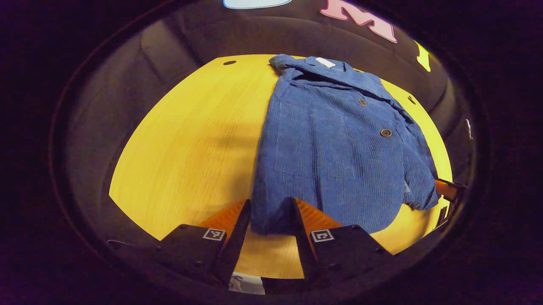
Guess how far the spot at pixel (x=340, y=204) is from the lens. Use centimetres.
14 centimetres
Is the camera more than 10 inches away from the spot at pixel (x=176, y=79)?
yes
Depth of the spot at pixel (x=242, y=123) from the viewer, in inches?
8 inches
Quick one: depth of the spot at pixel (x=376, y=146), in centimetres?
17 centimetres
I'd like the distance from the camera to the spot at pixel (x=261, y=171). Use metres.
0.16 metres
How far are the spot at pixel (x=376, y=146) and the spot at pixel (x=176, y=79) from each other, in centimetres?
86 centimetres
